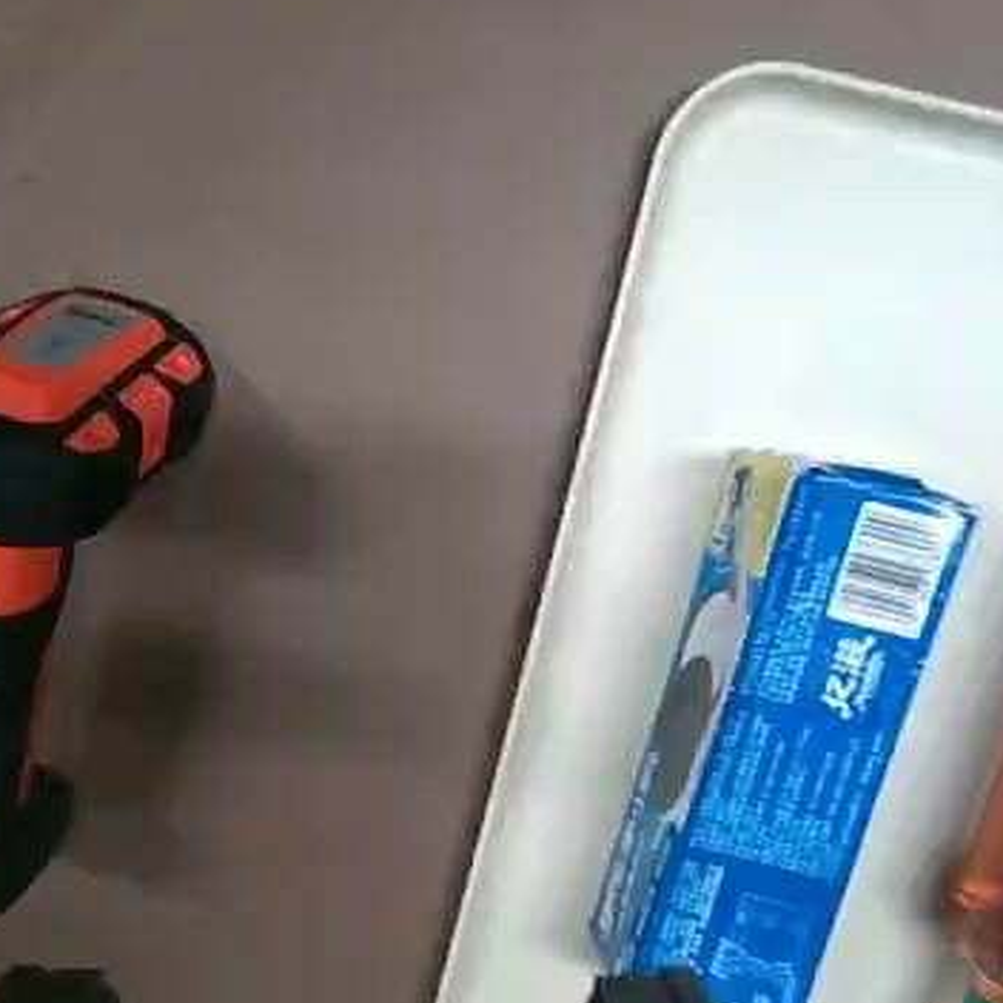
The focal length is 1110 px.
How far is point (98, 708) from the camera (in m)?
0.392
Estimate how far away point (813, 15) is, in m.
0.325
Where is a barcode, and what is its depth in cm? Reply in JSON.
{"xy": [901, 551], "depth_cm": 30.1}
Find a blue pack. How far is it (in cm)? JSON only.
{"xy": [830, 565], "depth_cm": 30.4}
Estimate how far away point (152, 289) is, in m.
0.359
